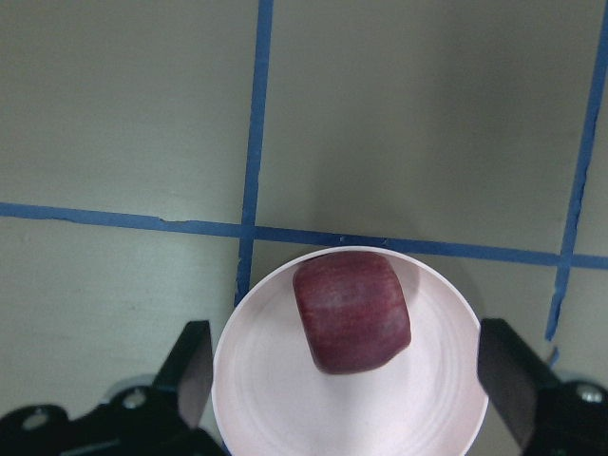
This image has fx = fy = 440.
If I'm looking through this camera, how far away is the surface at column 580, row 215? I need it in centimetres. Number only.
33.0

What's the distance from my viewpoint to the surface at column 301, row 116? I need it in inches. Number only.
12.3

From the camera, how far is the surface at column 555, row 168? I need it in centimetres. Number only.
32.4

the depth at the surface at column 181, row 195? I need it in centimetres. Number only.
31.6

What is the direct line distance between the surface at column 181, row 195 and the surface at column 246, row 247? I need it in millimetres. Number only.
59

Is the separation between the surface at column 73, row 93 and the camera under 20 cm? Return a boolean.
False

